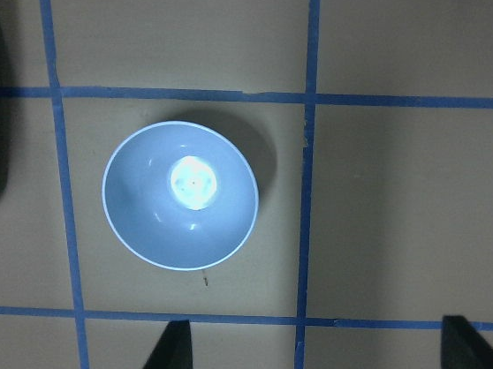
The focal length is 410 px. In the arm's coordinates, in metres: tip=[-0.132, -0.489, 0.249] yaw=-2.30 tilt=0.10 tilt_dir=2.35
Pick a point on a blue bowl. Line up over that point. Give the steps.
Blue bowl: pixel (179, 187)
Spot straight below the gripper: (296, 183)
Gap right in the picture ≈ -0.116 m
Gap up in the picture ≈ -0.001 m
Picture right, in the arm's axes = (cos(yaw), sin(yaw)) = (cos(-2.30), sin(-2.30)) = (-0.666, -0.746)
Picture up, in the arm's axes = (-sin(yaw), cos(yaw)) = (0.746, -0.666)
Move = gap right × picture right + gap up × picture up = -0.116 × (-0.666, -0.746) + (-0.001) × (0.746, -0.666) = (0.077, 0.087) m
New position = tip + move = (-0.132, -0.489) + (0.077, 0.087) = (-0.055, -0.402) m
Distance to move = √(0.077² + 0.087²) = 0.116 m
Lined up to begin with (within 0.02 m)? 0.116 ≥ 0.02, so no
